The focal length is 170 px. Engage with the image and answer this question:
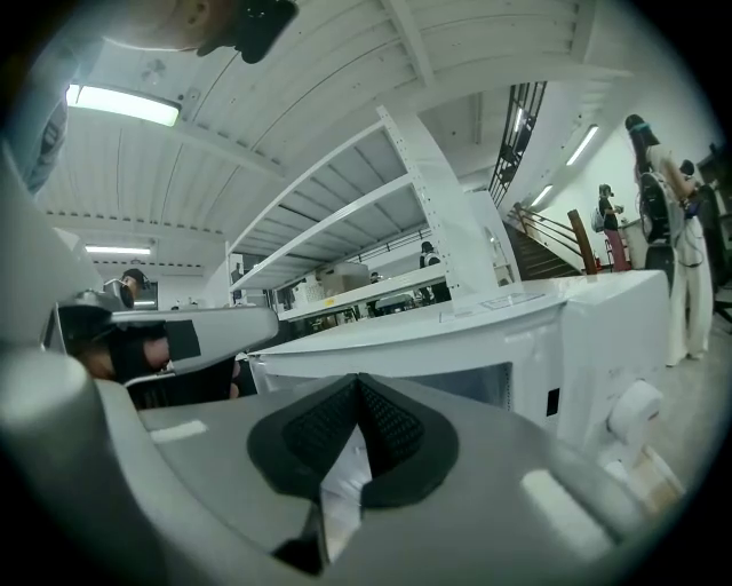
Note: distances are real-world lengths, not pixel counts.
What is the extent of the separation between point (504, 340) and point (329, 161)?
1.17 metres

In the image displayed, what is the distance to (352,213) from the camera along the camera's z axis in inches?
31.99

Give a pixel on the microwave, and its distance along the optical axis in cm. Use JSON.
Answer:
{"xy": [458, 343], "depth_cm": 10.7}

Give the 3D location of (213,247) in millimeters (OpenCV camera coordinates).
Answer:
(-2972, -851, 2747)

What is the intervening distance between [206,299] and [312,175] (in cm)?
420.7

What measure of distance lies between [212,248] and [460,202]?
4061mm

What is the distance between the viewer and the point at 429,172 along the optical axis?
1006mm

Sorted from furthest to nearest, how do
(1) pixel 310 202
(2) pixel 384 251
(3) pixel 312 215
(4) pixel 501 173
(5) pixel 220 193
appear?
(2) pixel 384 251
(4) pixel 501 173
(5) pixel 220 193
(3) pixel 312 215
(1) pixel 310 202

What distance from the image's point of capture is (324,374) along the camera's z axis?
0.528 feet

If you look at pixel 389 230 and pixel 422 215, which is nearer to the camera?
pixel 422 215

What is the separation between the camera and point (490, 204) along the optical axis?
2.37 metres

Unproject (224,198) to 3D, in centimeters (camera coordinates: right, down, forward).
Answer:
(-197.2, -131.3, 190.0)

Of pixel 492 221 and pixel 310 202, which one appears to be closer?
pixel 310 202

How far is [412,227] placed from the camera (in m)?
1.22

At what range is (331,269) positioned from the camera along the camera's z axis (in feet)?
3.84

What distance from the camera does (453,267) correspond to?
0.58 meters

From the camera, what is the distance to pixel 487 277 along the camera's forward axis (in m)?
0.85

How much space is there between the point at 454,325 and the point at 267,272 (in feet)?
4.97
